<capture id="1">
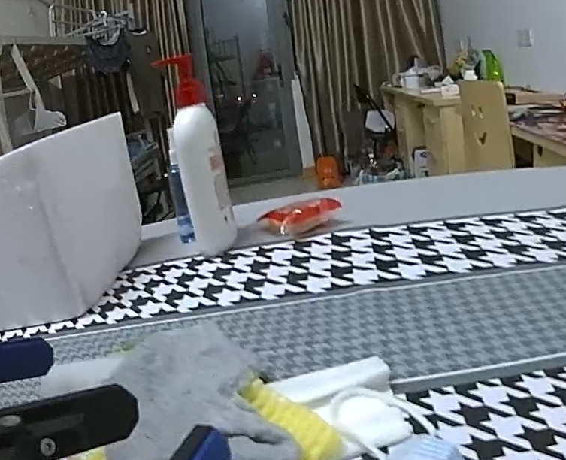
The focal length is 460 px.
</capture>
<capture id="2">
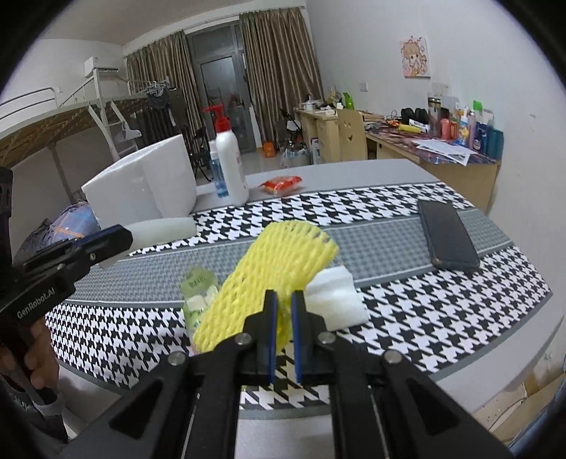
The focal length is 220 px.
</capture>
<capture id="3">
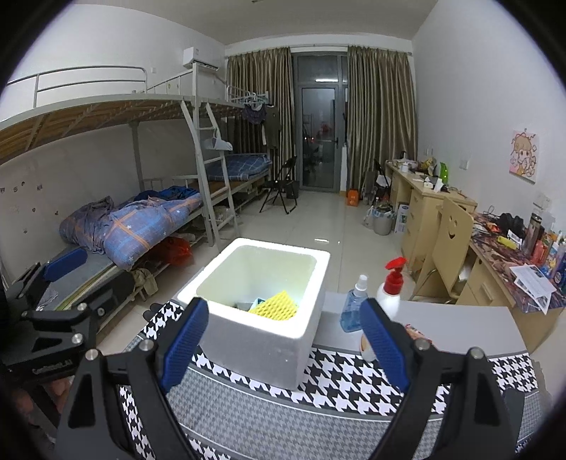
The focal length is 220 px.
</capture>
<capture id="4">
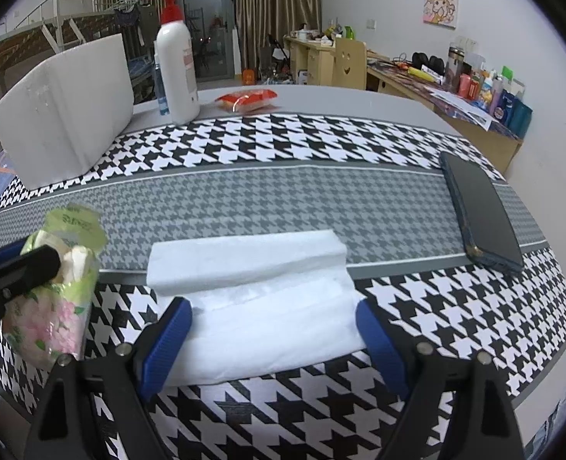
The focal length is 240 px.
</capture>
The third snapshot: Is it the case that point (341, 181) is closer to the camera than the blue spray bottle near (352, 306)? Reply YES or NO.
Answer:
NO
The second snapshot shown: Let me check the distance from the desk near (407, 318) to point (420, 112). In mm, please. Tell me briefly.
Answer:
It comes to 1293 millimetres.
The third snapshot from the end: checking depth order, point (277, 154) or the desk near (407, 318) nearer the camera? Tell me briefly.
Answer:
The desk near (407, 318) is nearer the lens.
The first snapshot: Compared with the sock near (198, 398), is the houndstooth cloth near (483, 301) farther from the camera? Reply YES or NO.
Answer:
YES
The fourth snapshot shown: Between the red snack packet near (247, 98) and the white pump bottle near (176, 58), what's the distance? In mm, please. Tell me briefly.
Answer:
roughly 110 millimetres
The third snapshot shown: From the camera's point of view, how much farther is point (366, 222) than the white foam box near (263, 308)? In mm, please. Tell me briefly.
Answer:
About 2224 millimetres further away.
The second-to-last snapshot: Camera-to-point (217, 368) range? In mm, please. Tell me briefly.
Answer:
That's 318 millimetres.
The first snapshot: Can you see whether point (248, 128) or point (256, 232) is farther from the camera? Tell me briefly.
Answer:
I'd go with point (248, 128).
